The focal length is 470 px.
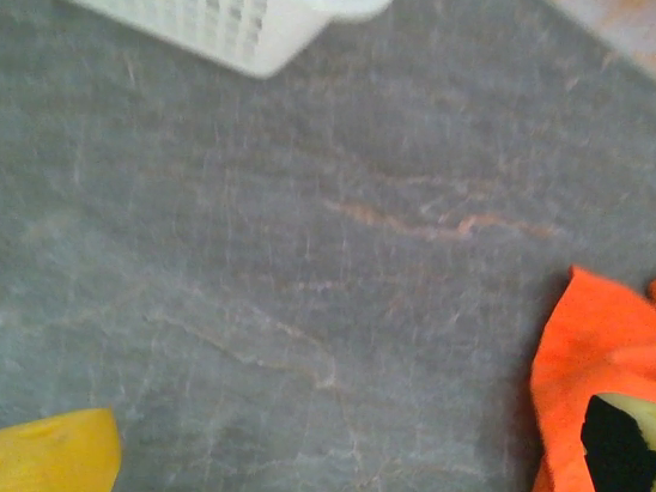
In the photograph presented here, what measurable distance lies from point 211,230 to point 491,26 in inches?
11.87

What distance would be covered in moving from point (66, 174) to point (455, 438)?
247mm

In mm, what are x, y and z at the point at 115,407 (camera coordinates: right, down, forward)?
(-94, 71, 210)

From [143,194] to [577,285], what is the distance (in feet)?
0.899

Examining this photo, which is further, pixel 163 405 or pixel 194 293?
pixel 194 293

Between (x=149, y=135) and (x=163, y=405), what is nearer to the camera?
(x=163, y=405)

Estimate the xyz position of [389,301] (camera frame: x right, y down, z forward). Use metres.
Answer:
(0.036, 0.032, 0.273)

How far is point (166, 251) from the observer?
0.785 ft

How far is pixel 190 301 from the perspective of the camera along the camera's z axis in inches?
9.27

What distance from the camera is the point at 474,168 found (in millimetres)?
331

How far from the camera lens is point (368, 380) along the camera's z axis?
9.97 inches

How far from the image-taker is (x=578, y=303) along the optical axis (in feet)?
0.996

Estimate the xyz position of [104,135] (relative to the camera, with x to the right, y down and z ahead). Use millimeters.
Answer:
(-116, -58, 248)

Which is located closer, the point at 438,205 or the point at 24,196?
the point at 24,196

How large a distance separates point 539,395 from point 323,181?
17.6cm

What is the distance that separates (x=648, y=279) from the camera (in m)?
0.357

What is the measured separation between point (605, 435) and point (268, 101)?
255 millimetres

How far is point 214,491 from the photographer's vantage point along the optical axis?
0.695 feet

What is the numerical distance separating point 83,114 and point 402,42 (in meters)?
0.225

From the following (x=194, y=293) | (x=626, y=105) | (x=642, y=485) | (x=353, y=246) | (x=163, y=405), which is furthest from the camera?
(x=626, y=105)

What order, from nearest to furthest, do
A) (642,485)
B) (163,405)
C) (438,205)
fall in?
(642,485)
(163,405)
(438,205)

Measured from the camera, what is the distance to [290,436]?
230 mm

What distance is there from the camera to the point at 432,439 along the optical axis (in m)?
0.254
